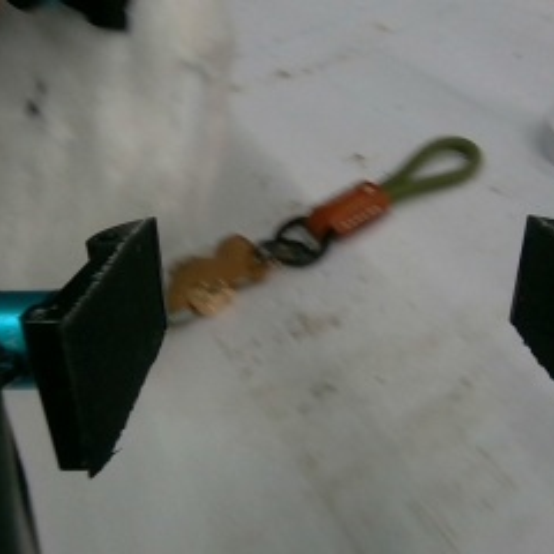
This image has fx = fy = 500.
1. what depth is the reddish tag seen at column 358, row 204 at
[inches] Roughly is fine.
It's about 9 in away.
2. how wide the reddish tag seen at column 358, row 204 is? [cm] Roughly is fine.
I'd estimate 2 cm.
